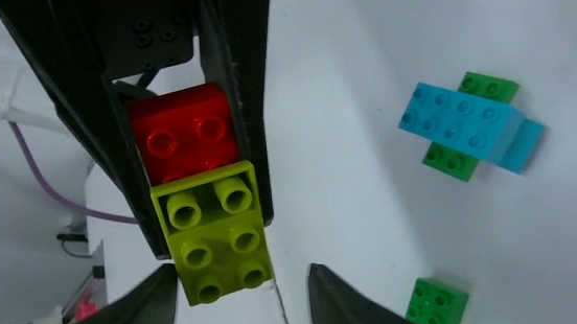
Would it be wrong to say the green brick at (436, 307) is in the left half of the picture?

Yes.

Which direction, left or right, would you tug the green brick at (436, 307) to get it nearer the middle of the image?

Left.

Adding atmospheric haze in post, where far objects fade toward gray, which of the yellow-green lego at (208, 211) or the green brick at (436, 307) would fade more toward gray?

The green brick.

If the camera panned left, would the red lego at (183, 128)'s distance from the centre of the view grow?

No.

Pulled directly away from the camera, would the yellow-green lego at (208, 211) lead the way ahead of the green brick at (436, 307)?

No.

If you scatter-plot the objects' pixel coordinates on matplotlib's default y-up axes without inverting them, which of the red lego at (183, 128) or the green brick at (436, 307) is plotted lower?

The red lego.

